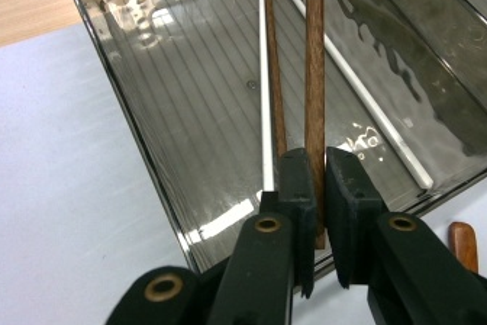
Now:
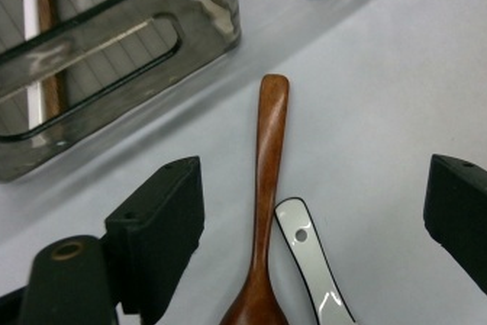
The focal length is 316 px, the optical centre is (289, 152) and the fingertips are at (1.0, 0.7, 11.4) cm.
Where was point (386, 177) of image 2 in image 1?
out of view
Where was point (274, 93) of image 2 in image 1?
[466, 239]
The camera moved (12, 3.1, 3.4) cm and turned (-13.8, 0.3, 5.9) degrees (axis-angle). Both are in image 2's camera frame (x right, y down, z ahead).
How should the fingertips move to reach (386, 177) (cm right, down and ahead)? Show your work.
Same point in image 1: out of view, so can't triangulate
Depth: about 17.9 cm
Right of the camera = (x - centre x) * depth / focal length = (386 - 289) * 17.9 / 316 = 5.5 cm
Down from the camera = (y - centre y) * depth / focal length = (177 - 152) * 17.9 / 316 = 1.4 cm
From the fingertips = (right, down, depth) - fingertips = (5.5, 1.4, 17.9) - (1.0, 0.7, 11.4) = (4.5, 0.7, 6.5) cm
Would closing now pinch that exact spot? no
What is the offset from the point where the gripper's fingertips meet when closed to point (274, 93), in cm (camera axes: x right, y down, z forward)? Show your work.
Same point in image 1: (466, 239)
Lens distortion: small
Corrected for the turn = (466, 239) rotated by (13.8, -0.3, -5.9) degrees = (463, 143)
Parallax in x = 463 - 274 = 189 px
Pixels from centre = 463 - 289 = 174 px
Depth = (focal length * move right - pixels from centre * move ahead) / parallax = (316 * 12 - 174 * 3.4) / 189 = (3792 - 591.6) / 189 = 3200.4 / 189 = 16.9 cm
Right of the camera = (x - centre x) * depth / focal length = (274 - 289) * 16.9 / 316 = -0.8 cm
Down from the camera = (y - centre y) * depth / focal length = (93 - 152) * 16.9 / 316 = -3.2 cm
From the fingertips = (right, down, depth) - fingertips = (-0.8, -3.2, 16.9) - (1.0, 0.7, 11.4) = (-1.8, -3.9, 5.5) cm
Would closing now pinch that exact spot? no
